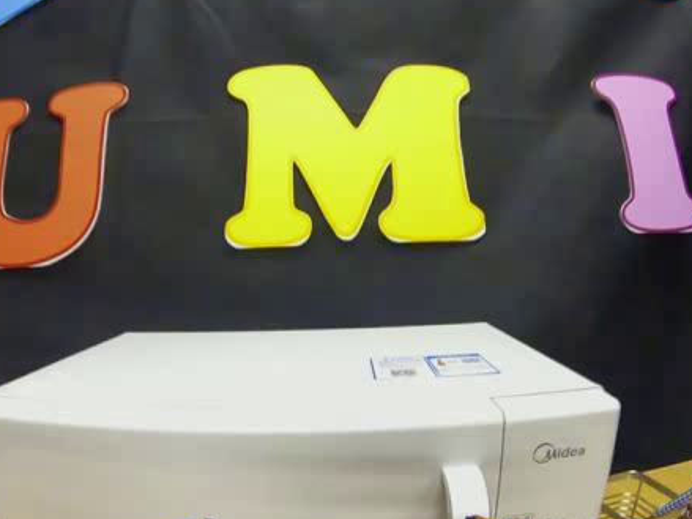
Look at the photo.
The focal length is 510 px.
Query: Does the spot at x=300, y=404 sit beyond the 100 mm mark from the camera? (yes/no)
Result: Yes
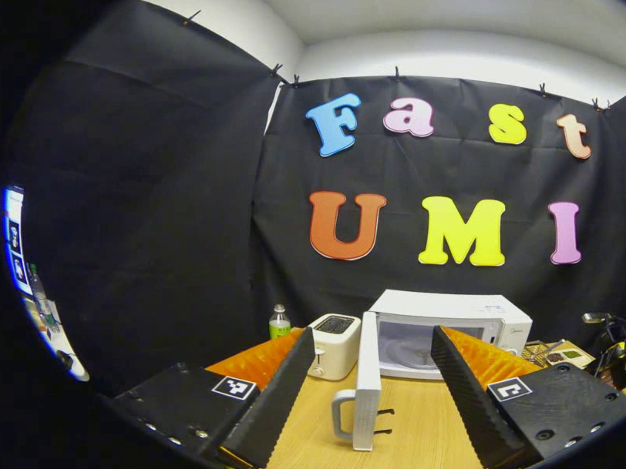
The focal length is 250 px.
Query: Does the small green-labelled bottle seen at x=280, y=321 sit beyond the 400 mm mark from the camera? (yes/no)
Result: Yes
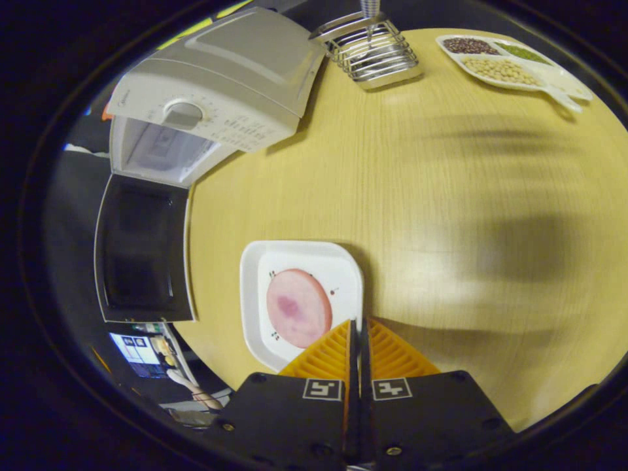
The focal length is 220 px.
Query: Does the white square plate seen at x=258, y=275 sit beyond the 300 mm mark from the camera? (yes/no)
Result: No
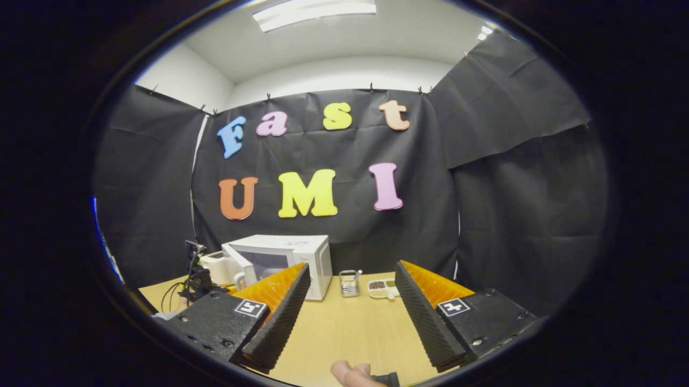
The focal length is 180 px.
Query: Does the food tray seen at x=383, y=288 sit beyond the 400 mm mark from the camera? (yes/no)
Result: Yes
